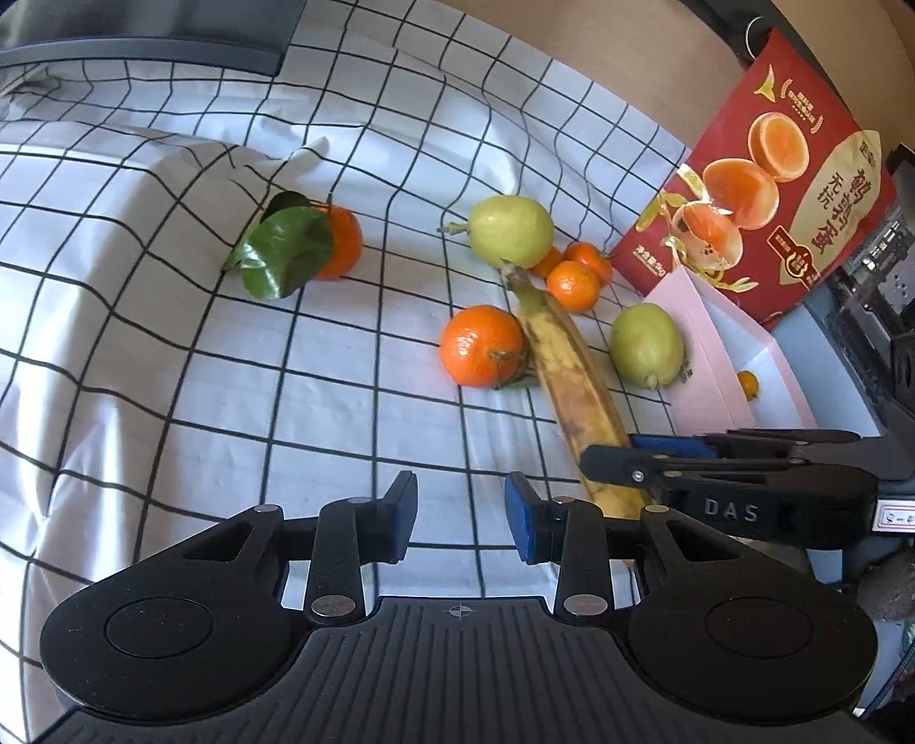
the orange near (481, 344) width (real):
5 centimeters.
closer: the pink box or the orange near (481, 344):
The orange.
